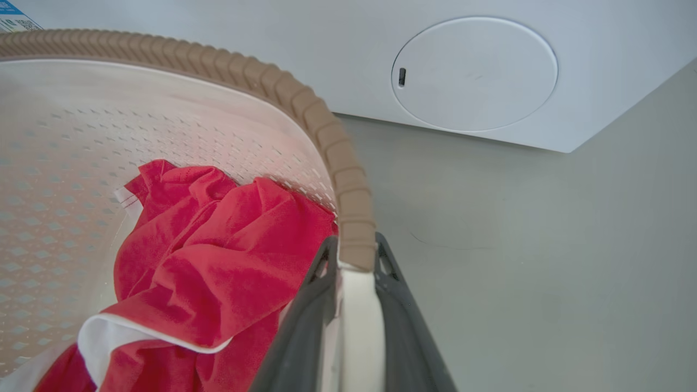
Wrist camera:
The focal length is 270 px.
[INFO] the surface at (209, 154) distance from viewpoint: 18.9 centimetres
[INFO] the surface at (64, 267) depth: 21.0 centimetres
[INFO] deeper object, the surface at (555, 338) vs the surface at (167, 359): the surface at (555, 338)
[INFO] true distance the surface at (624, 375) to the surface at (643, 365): 1.7 centimetres
